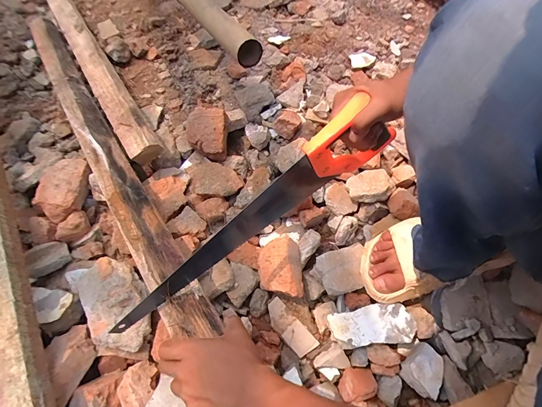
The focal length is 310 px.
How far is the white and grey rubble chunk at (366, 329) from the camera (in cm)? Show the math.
Edge pixels: (330, 330), (415, 321)
Real size ≈ 14.1 cm
Size in the image = √((415 - 330)² + (330 - 321)²) = 85 px
Distance from the camera = focal length × real size / size in the image = 310 × 14.1 / 85 = 51.4 cm
